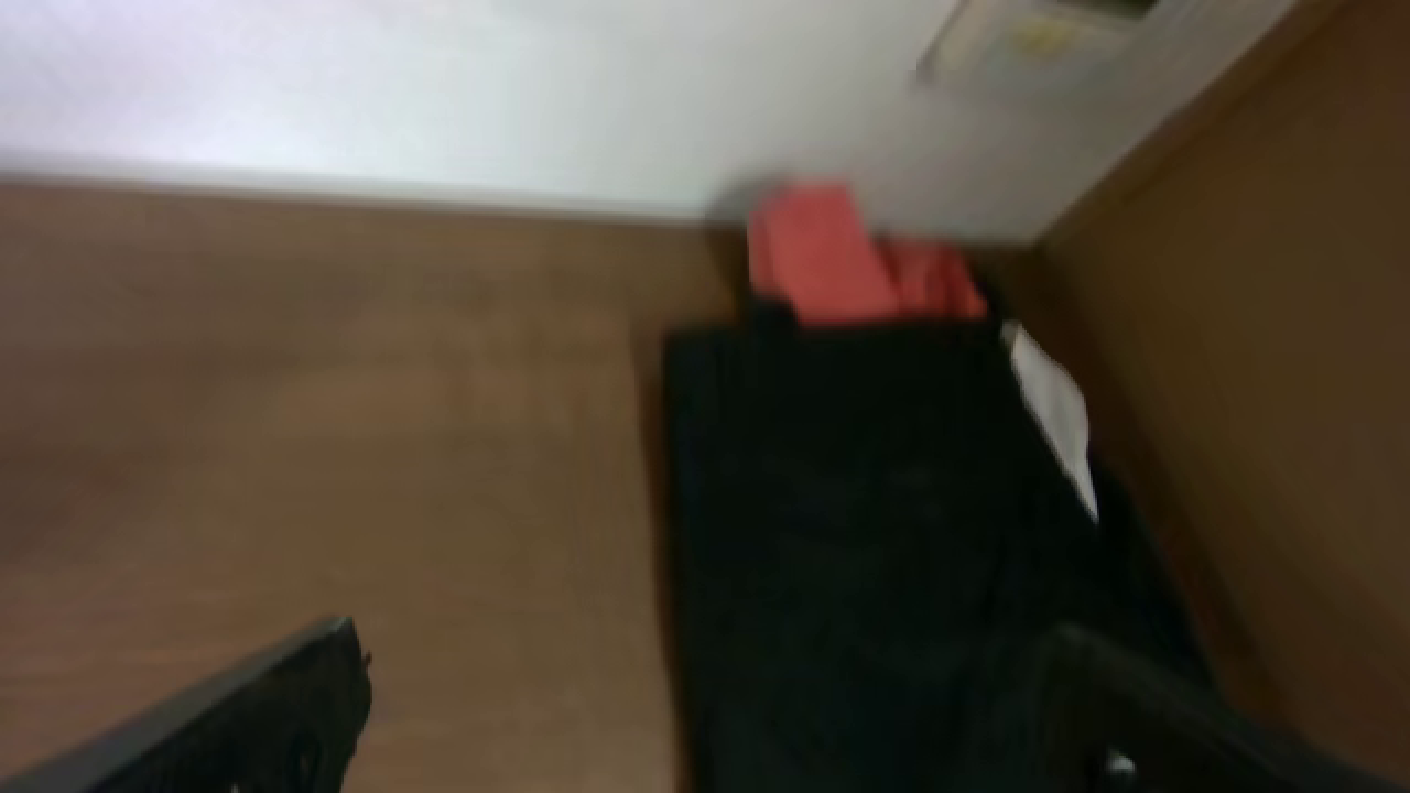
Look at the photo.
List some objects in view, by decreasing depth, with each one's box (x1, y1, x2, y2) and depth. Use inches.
- white cloth: [1005, 322, 1097, 520], 19.1 in
- red cloth: [749, 185, 987, 324], 17.8 in
- black cloth: [665, 322, 1207, 793], 15.1 in

